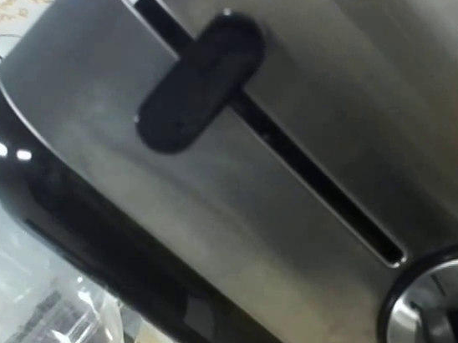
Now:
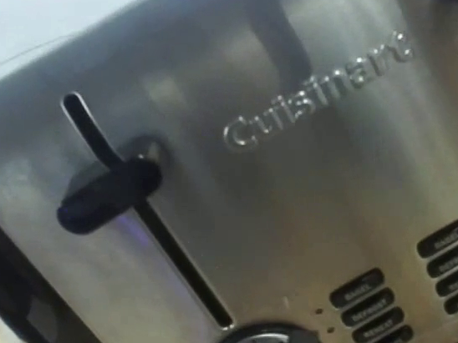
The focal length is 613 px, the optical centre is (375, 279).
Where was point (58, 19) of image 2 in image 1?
hidden
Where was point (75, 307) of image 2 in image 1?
[203, 272]
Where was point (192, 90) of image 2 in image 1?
out of view
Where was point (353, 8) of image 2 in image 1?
out of view
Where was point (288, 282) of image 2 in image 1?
out of view
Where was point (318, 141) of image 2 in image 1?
out of view
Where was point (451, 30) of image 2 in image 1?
out of view
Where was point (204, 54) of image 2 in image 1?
out of view
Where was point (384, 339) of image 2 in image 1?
out of view
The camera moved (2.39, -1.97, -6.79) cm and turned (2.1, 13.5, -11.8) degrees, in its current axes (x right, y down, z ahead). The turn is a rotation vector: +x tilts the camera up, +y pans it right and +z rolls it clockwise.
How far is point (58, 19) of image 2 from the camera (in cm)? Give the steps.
In image 1: hidden, so can't triangulate
Depth ≈ 87.5 cm
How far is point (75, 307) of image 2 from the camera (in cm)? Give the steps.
In image 1: (203, 272)
Lens distortion: small
Without the rotation = (203, 272) rotated by (-2.1, -13.5, 11.8) degrees = (38, 240)
Shift in y = 240 − 307 = -67 px
Pixels from centre = 240 − 279 = -39 px
Depth = (focal length × move down − pixels from centre × move ahead) / shift = (613 × (-1.97) − (-39) × (-6.79)) / (-67) = (-1207.61 − 264.81) / (-67) = -1472.42 / (-67) = 22.0 cm
